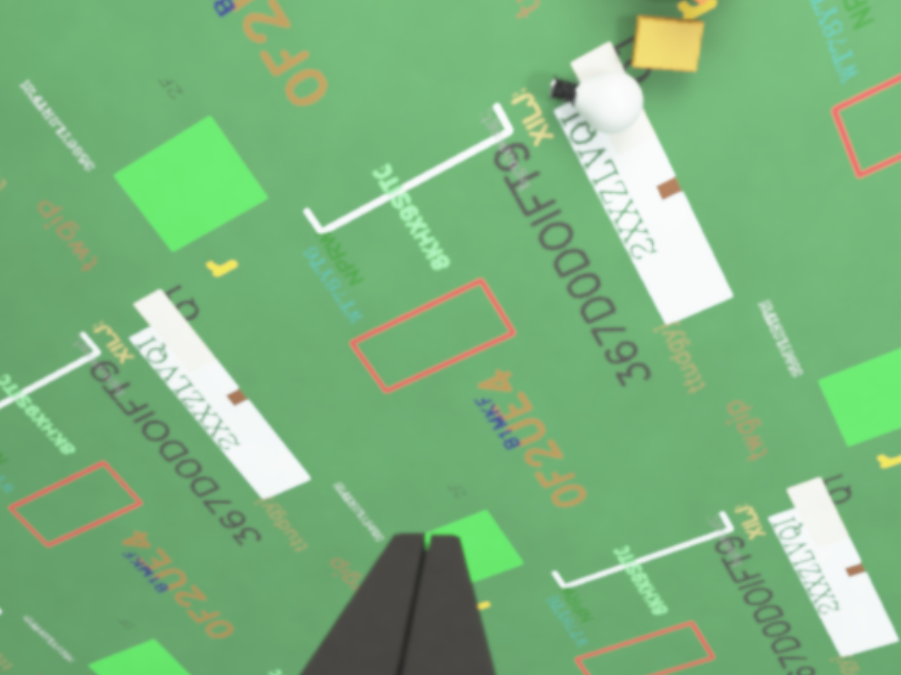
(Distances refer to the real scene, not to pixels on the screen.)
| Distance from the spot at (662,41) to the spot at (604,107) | 42 millimeters |
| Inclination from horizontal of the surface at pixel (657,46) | 0° |
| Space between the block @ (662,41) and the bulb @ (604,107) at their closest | 5 millimeters |
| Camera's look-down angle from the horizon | 60° |
